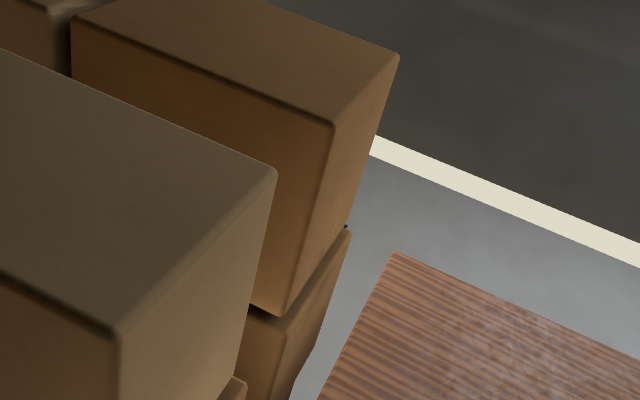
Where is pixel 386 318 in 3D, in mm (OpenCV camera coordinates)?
(155, 276, 1393)

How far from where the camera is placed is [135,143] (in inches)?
29.04

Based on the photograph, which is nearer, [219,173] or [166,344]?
[166,344]

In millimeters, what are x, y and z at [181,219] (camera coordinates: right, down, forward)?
(-150, 21, 647)

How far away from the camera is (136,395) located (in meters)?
0.61

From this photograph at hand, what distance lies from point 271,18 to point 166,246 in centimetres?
68.4

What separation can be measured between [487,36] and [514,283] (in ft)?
4.26

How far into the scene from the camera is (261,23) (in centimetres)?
113.0

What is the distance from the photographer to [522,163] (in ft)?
11.26

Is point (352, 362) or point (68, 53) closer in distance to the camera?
point (68, 53)

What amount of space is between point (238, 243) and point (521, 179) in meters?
3.04

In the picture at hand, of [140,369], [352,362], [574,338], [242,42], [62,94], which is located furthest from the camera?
[574,338]

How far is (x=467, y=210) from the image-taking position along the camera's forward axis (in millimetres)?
3270

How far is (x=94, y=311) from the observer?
1.728 feet

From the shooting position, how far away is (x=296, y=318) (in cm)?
118.9

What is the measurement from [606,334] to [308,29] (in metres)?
2.26

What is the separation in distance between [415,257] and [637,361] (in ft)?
4.68

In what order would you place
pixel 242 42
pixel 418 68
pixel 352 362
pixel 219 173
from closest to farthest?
pixel 219 173, pixel 242 42, pixel 352 362, pixel 418 68

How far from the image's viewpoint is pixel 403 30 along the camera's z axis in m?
3.32

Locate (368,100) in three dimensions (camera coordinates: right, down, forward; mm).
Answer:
(84, -173, 1041)

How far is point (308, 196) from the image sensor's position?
970 mm

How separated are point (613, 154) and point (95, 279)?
3213mm

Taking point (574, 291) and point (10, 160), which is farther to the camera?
point (574, 291)
